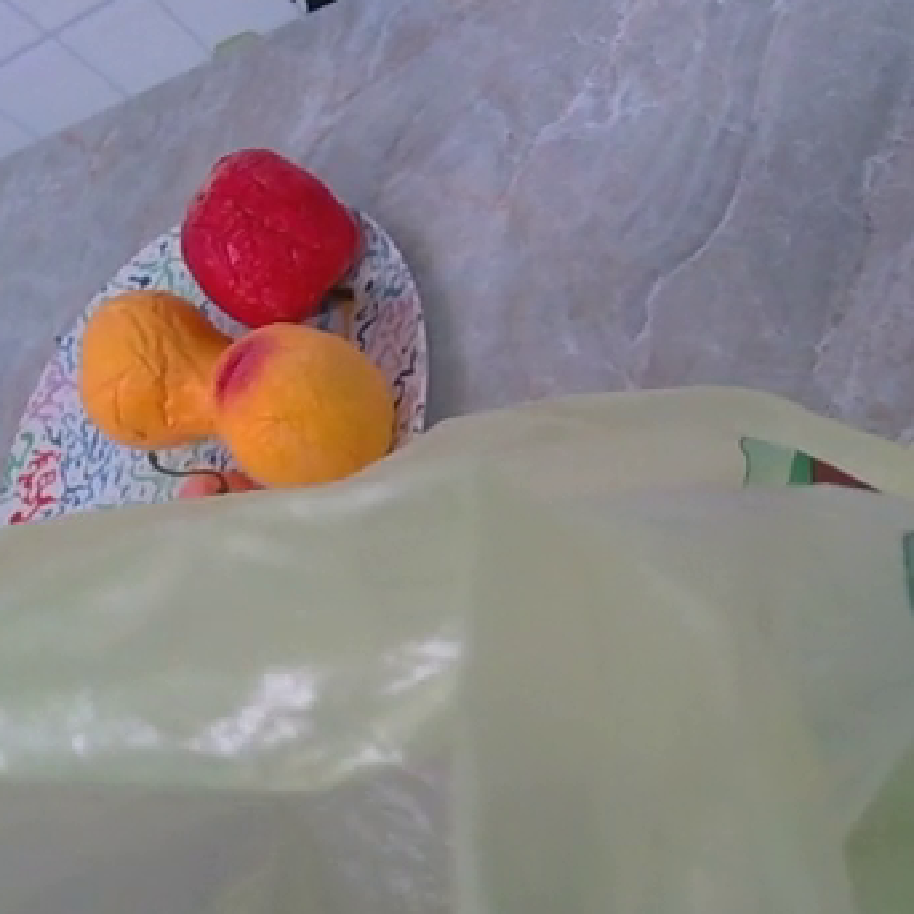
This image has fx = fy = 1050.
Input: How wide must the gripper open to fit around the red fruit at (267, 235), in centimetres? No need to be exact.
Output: That'd be about 6 cm.
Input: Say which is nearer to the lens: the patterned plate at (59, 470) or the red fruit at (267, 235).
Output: That would be the red fruit.
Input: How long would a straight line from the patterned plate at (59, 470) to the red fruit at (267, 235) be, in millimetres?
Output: ~186 mm
